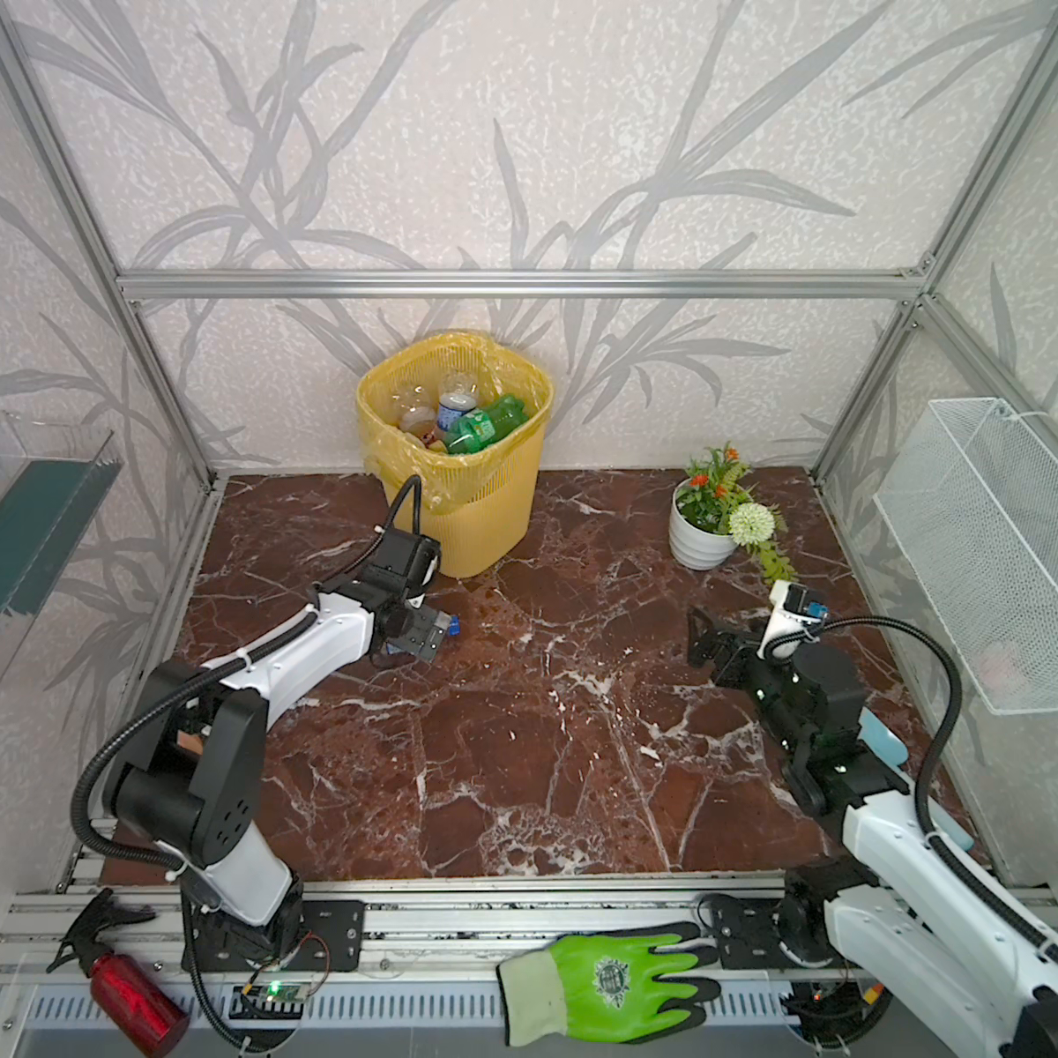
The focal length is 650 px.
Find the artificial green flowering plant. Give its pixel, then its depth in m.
(717, 498), 0.991 m
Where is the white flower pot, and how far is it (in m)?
(700, 548), 1.029 m
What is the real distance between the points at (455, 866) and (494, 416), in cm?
60.6
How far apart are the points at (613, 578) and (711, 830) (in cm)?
40.1
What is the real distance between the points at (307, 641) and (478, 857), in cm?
42.1
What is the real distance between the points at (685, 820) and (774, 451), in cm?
72.8
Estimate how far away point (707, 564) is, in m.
1.072
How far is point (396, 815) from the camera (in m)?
0.842
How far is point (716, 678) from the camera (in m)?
0.746
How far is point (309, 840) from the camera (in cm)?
82.1
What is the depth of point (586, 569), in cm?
109.3
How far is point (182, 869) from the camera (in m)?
0.506
